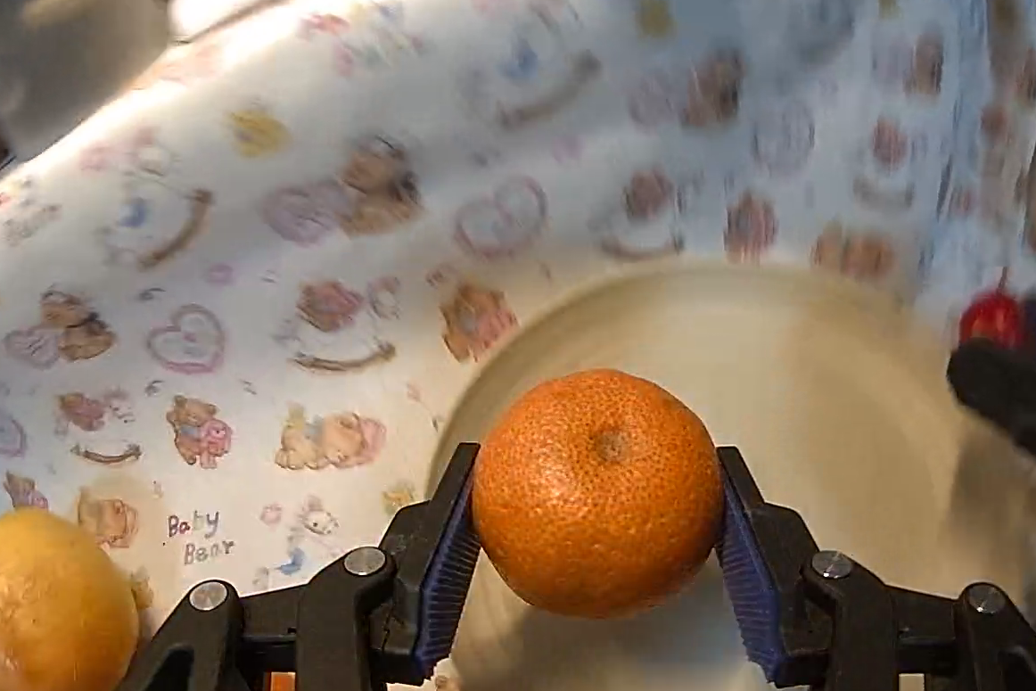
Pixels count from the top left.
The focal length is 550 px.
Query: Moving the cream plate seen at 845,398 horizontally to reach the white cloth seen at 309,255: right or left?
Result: left
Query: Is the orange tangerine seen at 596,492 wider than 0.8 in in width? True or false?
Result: True
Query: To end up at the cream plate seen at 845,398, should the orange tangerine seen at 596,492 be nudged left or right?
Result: right
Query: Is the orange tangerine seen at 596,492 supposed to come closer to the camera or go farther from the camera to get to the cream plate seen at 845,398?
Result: farther
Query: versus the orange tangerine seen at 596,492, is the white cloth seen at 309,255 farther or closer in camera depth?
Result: farther
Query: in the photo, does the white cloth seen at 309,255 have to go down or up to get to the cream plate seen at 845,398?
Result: down
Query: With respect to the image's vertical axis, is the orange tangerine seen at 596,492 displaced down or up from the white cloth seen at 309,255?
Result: down
